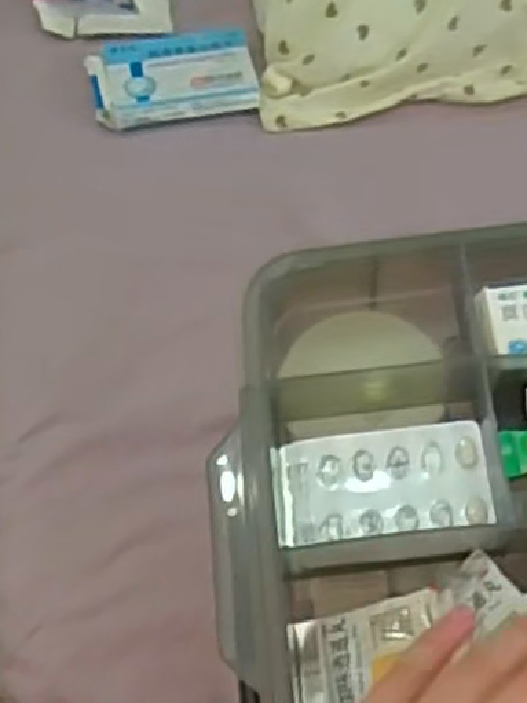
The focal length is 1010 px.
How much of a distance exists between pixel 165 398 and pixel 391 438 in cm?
22.6

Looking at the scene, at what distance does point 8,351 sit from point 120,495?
0.116 meters

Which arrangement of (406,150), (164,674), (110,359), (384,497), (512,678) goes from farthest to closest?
(406,150) → (110,359) → (164,674) → (384,497) → (512,678)

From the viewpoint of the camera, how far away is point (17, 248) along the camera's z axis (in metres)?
0.665

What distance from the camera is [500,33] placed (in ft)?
2.385

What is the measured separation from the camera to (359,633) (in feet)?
1.233

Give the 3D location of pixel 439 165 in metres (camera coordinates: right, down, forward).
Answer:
(0.121, -0.126, 0.697)

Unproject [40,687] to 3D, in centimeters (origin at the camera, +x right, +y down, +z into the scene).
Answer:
(-12.1, 18.2, 54.0)

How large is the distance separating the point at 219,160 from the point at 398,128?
0.414ft

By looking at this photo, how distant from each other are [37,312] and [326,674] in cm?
34.2

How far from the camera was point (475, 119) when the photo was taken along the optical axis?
0.716 m

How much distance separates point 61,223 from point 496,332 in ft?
1.148

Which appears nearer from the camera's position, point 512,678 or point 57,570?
point 512,678

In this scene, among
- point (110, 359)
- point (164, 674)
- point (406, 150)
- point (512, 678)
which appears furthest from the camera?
point (406, 150)

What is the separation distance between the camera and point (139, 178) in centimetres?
70.2

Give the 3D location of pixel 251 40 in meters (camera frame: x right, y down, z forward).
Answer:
(-0.008, -0.220, 0.746)

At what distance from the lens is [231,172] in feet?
2.302

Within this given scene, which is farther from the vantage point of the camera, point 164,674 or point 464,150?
point 464,150

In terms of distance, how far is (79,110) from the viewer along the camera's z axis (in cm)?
72.5

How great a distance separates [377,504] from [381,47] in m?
0.410

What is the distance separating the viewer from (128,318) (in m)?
0.641

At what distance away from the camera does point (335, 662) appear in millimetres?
375

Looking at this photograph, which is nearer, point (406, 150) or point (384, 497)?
point (384, 497)
